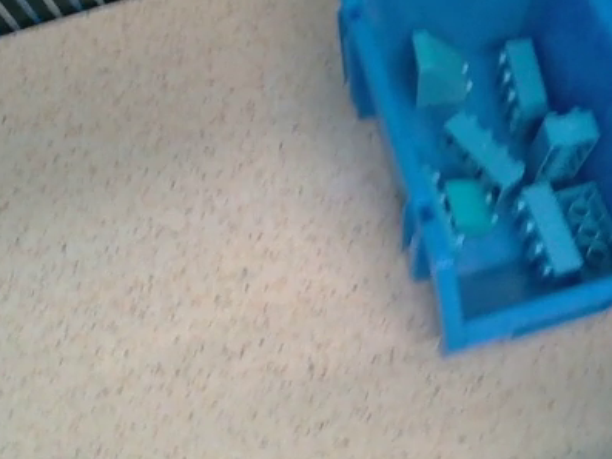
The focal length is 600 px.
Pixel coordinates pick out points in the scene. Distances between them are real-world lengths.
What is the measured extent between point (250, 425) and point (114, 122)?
0.859 ft

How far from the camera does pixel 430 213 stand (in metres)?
0.316

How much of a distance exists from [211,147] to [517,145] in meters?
0.231

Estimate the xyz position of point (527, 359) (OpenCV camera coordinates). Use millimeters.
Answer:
(149, 87, 386)

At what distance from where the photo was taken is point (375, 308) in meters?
0.413

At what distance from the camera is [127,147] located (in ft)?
1.593

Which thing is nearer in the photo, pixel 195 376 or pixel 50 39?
pixel 195 376

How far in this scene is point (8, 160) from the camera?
0.495 m

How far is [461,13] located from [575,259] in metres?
0.190

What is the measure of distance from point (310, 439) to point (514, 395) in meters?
0.138

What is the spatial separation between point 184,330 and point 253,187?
11.7 cm

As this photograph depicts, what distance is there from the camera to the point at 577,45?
382 mm

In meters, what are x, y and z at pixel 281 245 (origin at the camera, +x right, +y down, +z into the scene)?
(-0.017, 0.012, 0.439)

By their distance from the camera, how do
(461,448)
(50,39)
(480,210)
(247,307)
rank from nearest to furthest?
(461,448), (480,210), (247,307), (50,39)

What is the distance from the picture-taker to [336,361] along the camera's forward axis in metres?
0.403

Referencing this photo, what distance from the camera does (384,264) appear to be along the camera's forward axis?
1.390ft

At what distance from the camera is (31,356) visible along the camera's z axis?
0.434m

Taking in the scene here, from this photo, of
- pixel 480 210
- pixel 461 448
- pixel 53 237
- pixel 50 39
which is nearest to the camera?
pixel 461 448

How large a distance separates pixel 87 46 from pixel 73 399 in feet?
0.947

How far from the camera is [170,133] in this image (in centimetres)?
48.5

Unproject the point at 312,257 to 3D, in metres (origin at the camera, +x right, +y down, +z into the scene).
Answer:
(0.005, 0.021, 0.433)

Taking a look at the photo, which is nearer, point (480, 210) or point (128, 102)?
point (480, 210)

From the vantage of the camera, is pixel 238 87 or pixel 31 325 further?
pixel 238 87
